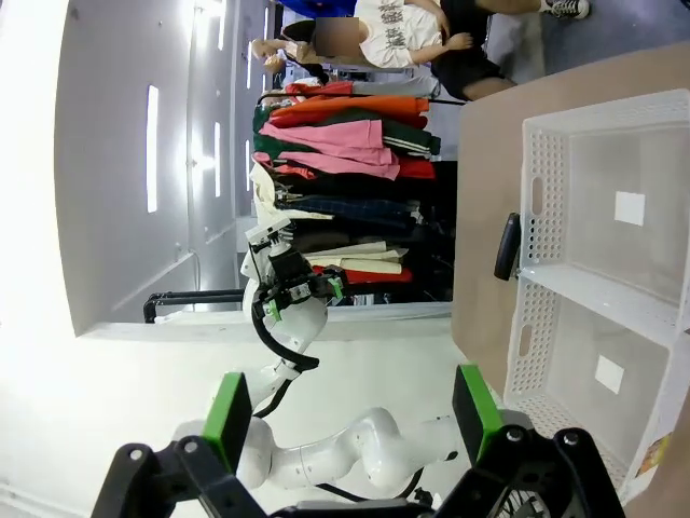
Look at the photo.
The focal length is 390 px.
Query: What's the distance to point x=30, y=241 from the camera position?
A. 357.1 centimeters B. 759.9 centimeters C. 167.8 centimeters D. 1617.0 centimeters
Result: C
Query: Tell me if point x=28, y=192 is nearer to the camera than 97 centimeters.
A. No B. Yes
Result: A
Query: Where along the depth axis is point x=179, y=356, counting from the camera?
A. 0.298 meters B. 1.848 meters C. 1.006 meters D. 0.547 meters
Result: B
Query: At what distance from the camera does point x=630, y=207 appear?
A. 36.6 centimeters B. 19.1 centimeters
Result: A
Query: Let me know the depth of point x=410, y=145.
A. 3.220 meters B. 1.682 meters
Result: B
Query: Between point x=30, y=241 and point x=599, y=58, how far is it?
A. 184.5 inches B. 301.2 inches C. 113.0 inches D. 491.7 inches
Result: C
